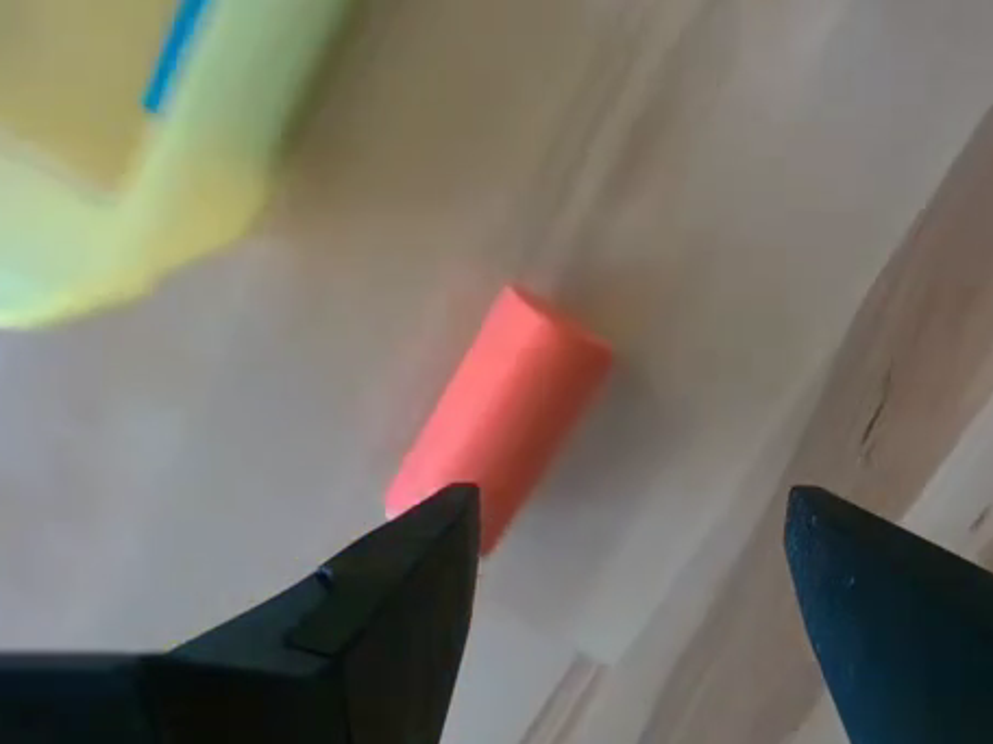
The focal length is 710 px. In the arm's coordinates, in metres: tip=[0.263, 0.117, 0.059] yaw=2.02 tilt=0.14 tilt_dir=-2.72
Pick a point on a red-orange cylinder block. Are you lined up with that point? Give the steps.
Red-orange cylinder block: pixel (536, 366)
Going straight down, the gripper lands at: (622, 416)
Offset right in the image ~ -0.019 m
Offset up in the image ~ 0.017 m
Image right, in the arm's axes = (cos(yaw), sin(yaw)) = (cos(2.02), sin(2.02)) = (-0.434, 0.901)
Image up, in the arm's axes = (-sin(yaw), cos(yaw)) = (-0.901, -0.434)
Move = offset right * image right + offset up * image up = -0.019 * (-0.434, 0.901) + 0.017 * (-0.901, -0.434) = (-0.007, -0.024) m
New position = tip + move = (0.263, 0.117) + (-0.007, -0.024) = (0.256, 0.093) m
Distance to move = sqrt((-0.007)**2 + (-0.024)**2) = 0.025 m
Lined up (within 0.02 m)? 0.025 >= 0.02, so no
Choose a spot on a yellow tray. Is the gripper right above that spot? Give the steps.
Yellow tray: pixel (70, 177)
Going straight down, the gripper lands at: (622, 416)
Offset right in the image ~ -0.130 m
Offset up in the image ~ 0.059 m
Image right, in the arm's axes = (cos(yaw), sin(yaw)) = (cos(2.02), sin(2.02)) = (-0.434, 0.901)
Image up, in the arm's axes = (-sin(yaw), cos(yaw)) = (-0.901, -0.434)
Move = offset right * image right + offset up * image up = -0.130 * (-0.434, 0.901) + 0.059 * (-0.901, -0.434) = (0.003, -0.143) m
New position = tip + move = (0.263, 0.117) + (0.003, -0.143) = (0.266, -0.026) m
Distance to move = sqrt(0.003**2 + (-0.143)**2) = 0.143 m
Lined up (within 0.02 m)? 0.143 >= 0.02, so no
